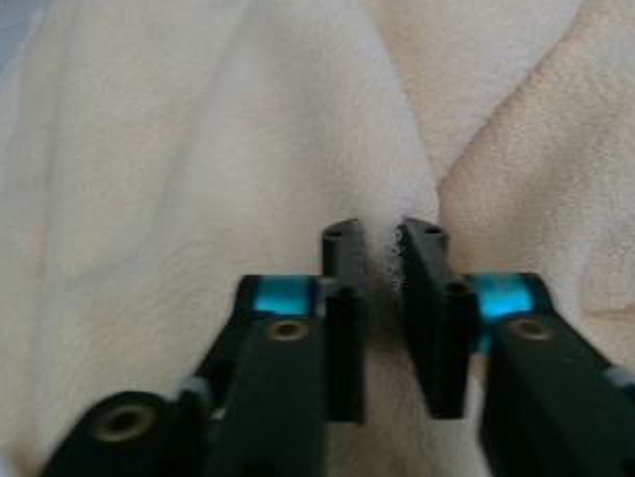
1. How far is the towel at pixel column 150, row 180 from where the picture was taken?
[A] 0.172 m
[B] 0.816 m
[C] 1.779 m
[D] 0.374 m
[A] 0.172 m
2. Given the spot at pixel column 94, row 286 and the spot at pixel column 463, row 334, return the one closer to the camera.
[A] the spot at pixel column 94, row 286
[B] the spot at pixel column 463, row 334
[B] the spot at pixel column 463, row 334
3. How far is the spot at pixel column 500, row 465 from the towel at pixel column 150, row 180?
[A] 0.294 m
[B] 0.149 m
[B] 0.149 m
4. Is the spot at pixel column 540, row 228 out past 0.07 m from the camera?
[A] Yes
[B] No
[A] Yes
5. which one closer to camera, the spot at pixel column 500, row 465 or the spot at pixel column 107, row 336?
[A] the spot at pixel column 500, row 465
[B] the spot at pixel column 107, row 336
[A] the spot at pixel column 500, row 465
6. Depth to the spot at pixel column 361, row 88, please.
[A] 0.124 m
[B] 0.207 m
[A] 0.124 m
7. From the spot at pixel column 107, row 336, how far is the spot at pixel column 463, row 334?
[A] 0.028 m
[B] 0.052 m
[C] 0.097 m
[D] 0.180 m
[C] 0.097 m
